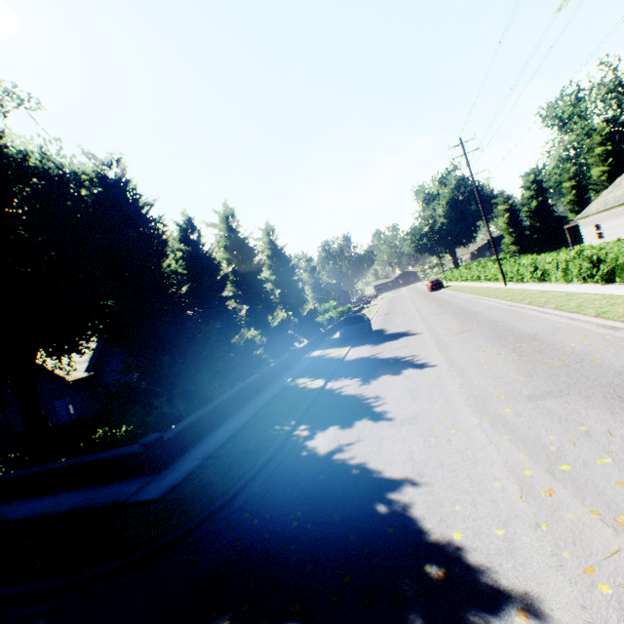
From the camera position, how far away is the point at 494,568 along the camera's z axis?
3025 mm

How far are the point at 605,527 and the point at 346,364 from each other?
38.3ft

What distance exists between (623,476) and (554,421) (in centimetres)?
153

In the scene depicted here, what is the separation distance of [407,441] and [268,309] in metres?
14.7

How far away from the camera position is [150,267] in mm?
11359

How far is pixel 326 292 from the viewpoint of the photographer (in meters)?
70.4

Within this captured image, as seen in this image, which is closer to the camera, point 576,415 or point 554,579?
point 554,579

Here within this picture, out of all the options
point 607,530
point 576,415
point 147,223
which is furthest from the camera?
point 147,223

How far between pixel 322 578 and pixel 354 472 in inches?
80.0

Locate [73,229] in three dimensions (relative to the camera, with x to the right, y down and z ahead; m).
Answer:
(-9.47, -3.27, 12.40)

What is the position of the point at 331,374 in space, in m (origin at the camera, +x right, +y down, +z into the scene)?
(0.80, 2.66, 13.18)

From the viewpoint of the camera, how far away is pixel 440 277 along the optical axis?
217 feet

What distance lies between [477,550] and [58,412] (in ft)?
89.0

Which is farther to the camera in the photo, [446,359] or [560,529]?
[446,359]

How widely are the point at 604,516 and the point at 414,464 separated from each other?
2.36 metres

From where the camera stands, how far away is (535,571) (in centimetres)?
288

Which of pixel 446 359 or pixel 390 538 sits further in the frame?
pixel 446 359

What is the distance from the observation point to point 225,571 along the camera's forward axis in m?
4.08

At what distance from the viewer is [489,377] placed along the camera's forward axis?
7.72 m

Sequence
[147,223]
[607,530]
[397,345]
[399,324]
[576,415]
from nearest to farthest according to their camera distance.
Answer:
[607,530] < [576,415] < [147,223] < [397,345] < [399,324]

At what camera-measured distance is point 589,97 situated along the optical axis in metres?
54.7

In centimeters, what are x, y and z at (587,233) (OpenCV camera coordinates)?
(2596, -740, 2941)

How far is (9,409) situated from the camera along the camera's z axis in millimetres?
24672
